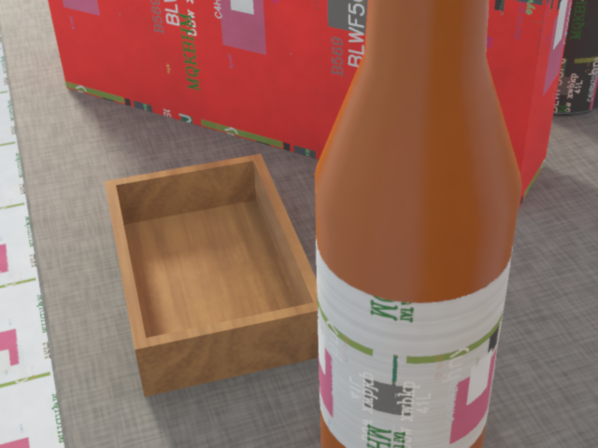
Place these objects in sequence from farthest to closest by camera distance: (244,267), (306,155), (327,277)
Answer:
(306,155) > (244,267) > (327,277)

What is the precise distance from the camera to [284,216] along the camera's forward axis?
1.404ft

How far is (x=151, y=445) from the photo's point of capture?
358 millimetres

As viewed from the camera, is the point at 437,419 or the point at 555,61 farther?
the point at 555,61

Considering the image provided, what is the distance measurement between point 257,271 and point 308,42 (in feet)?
0.418

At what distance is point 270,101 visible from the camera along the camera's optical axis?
1.669ft

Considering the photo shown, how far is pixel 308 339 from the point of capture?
1.261 feet

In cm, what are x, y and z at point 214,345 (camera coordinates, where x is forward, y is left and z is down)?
(37.2, 3.5, 5.1)

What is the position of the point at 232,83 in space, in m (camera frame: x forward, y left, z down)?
(0.516, 0.039, -0.081)

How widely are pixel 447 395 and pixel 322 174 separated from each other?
82 millimetres

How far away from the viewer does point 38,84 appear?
1.962 ft

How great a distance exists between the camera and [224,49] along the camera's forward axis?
1.655ft

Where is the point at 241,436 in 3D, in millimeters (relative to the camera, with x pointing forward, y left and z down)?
(360, 23, 86)

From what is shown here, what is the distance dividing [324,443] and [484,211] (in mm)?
125

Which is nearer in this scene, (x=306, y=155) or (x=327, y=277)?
(x=327, y=277)

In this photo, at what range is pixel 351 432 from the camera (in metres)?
0.298

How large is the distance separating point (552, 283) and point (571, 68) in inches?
6.17

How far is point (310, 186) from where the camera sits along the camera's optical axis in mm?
496

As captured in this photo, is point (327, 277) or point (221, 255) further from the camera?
point (221, 255)

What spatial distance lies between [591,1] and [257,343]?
27.7 cm

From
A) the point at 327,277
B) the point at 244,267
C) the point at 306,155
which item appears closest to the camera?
the point at 327,277

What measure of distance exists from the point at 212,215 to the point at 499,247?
0.244 metres

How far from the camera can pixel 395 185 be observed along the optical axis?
23.5 centimetres
